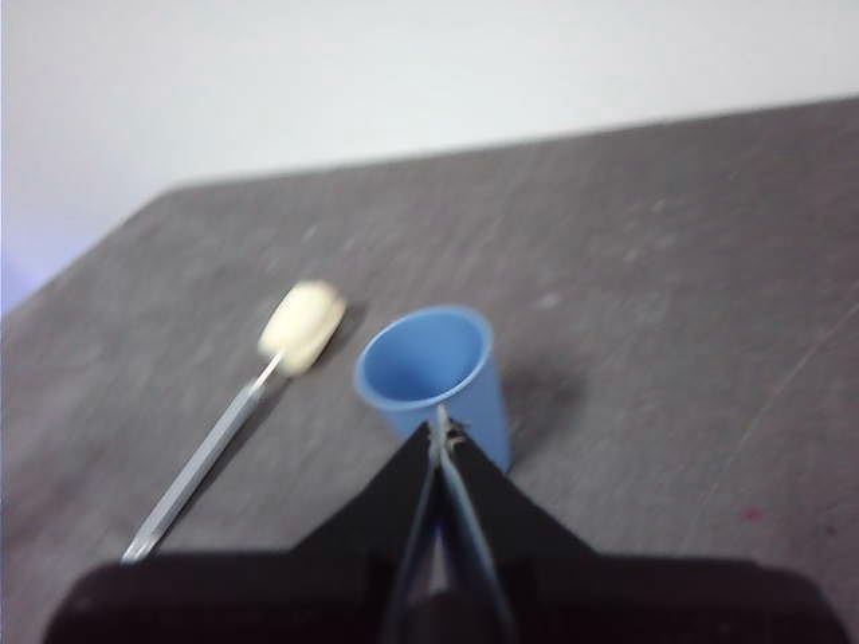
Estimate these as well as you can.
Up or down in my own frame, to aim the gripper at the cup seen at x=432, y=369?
down
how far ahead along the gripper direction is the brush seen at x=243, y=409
33.5 centimetres
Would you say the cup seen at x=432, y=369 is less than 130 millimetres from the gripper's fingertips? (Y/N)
N
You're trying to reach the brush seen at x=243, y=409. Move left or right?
left
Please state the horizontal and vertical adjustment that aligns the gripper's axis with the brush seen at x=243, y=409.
left by 16.5 centimetres, then down by 18.4 centimetres
